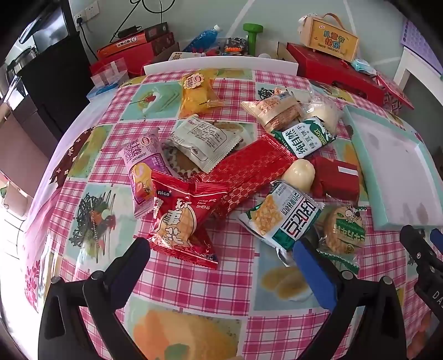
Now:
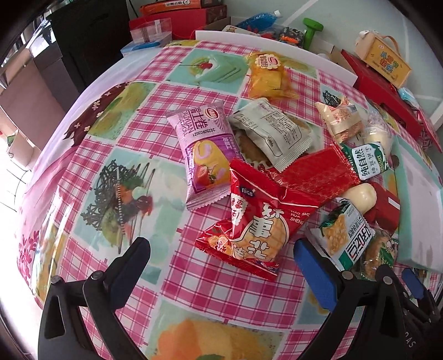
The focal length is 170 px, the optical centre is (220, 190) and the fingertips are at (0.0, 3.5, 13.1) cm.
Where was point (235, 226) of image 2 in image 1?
[154, 219]
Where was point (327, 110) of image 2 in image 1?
[252, 105]
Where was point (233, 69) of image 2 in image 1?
[173, 95]
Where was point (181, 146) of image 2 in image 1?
[127, 172]
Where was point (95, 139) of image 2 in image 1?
[73, 179]
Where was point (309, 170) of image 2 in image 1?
[237, 164]
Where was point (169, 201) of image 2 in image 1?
[126, 216]
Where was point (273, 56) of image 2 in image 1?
[198, 74]
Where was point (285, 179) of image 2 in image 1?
[212, 177]
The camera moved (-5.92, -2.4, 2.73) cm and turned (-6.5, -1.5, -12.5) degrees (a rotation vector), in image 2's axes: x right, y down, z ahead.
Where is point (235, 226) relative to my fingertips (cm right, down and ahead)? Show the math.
Same point in image 1: (154, 219)
Lens distortion: too large to triangulate
Depth ≈ 10.0 cm
Right of the camera = (x - centre x) × depth / focal length = (235 - 220) × 10.0 / 170 = 0.9 cm
Down from the camera = (y - centre y) × depth / focal length = (226 - 190) × 10.0 / 170 = 2.1 cm
From the fingertips = (right, down, depth) - fingertips = (0.9, 2.1, 10.0) - (0.0, 3.5, 13.1) = (0.9, -1.4, -3.1) cm
If I closed now, would that point be between the fingertips? no
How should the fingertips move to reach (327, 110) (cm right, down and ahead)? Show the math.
Same point in image 1: (252, 105)
Lens distortion: too large to triangulate
Depth ≈ 16.5 cm
Right of the camera ≈ 13.4 cm
Down from the camera ≈ -10.1 cm
From the fingertips = (right, down, depth) - fingertips = (13.4, -10.1, 16.5) - (0.0, 3.5, 13.1) = (13.4, -13.6, 3.4) cm
If I closed now, would that point be between the fingertips? no
